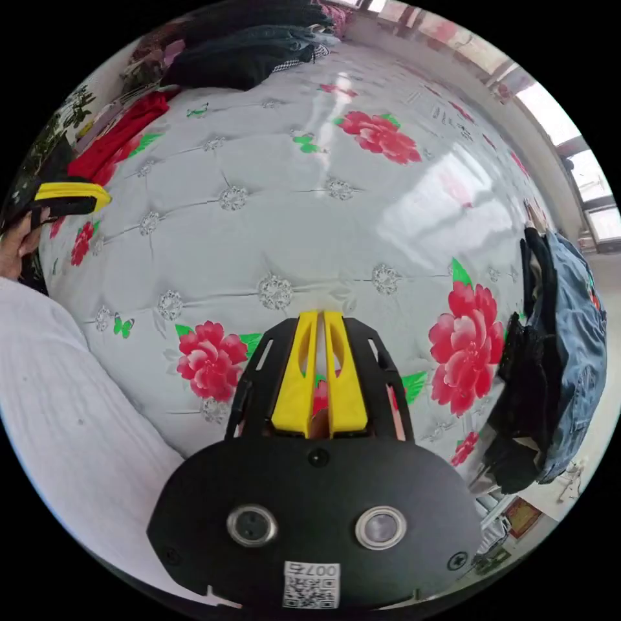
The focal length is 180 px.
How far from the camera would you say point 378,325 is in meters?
0.099
